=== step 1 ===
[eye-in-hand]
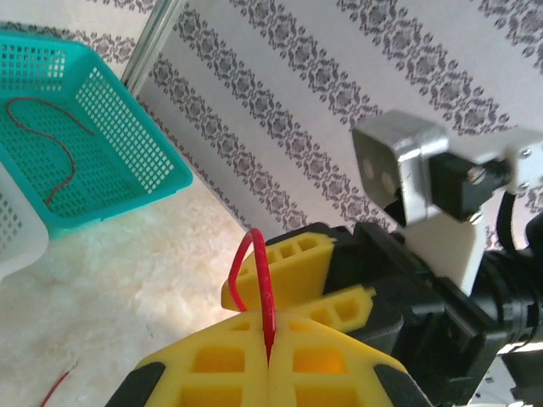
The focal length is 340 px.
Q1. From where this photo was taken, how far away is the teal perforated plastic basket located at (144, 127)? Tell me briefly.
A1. Estimated at 0.607 m.

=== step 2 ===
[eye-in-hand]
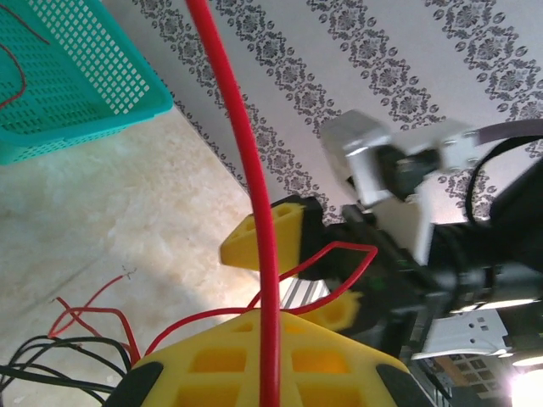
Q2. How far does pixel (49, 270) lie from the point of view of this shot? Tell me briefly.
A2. It's roughly 0.376 m from the lens.

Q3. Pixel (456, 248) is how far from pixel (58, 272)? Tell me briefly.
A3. Looks like 0.401 m.

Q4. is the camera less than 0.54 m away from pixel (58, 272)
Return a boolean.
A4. true

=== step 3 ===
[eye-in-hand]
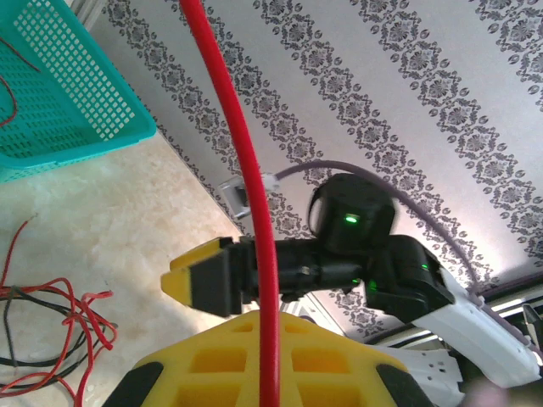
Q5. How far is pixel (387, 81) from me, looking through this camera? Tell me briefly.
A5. Close to 0.599 m.

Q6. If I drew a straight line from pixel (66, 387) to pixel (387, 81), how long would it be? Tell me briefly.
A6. 0.655 m

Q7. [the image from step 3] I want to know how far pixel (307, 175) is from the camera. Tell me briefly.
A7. I'd say 0.722 m.

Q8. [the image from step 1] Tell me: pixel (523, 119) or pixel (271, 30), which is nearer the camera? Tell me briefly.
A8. Pretty sure it's pixel (523, 119).

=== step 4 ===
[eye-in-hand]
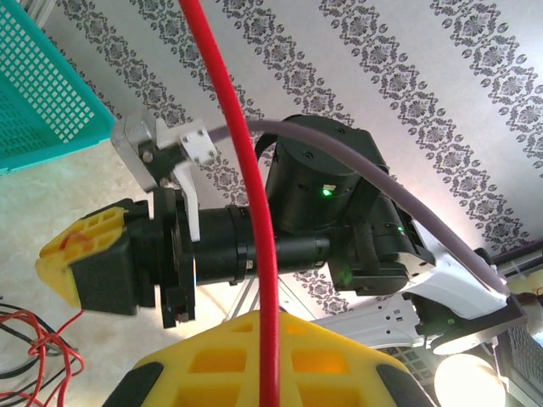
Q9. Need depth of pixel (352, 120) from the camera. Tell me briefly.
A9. Somewhere near 0.642 m.

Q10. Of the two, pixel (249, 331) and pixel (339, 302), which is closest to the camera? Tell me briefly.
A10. pixel (249, 331)

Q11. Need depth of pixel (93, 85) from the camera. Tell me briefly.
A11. About 0.755 m from the camera.

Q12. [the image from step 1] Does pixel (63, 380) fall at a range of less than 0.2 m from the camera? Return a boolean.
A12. false

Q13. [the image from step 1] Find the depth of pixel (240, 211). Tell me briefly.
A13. Roughly 0.838 m from the viewpoint.

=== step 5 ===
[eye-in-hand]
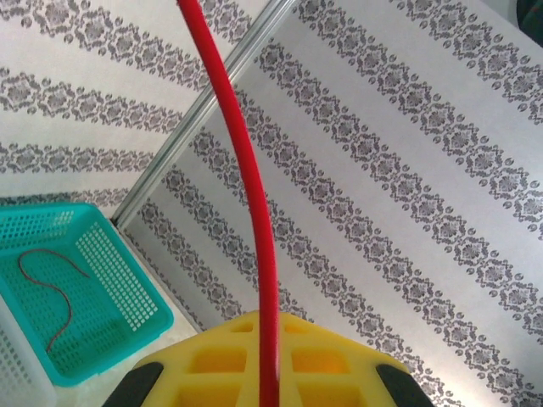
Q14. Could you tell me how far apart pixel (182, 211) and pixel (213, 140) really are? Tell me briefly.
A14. Estimated: 0.214 m.

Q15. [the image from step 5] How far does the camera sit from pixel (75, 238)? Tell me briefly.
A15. It's about 0.769 m away.

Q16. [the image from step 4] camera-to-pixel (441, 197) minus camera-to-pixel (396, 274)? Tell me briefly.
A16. Depth difference is 0.411 m.

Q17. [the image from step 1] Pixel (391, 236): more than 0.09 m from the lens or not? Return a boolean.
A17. true

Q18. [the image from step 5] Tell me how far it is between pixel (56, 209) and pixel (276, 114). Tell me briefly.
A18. 0.520 m

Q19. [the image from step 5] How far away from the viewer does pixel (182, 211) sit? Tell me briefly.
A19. I'd estimate 0.914 m.

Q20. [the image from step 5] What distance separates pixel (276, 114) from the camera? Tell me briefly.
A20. Its depth is about 0.779 m.

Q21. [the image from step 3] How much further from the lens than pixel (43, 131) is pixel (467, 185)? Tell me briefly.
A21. Pixel (467, 185) is 0.115 m farther back.

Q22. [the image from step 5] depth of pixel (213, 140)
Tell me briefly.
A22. Close to 0.851 m.

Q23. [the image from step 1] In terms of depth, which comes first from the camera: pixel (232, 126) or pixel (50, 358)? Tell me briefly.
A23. pixel (50, 358)

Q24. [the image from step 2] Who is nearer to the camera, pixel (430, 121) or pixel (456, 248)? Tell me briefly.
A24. Should be pixel (456, 248).

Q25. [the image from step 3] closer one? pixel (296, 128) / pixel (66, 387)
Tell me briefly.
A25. Looks like pixel (66, 387).

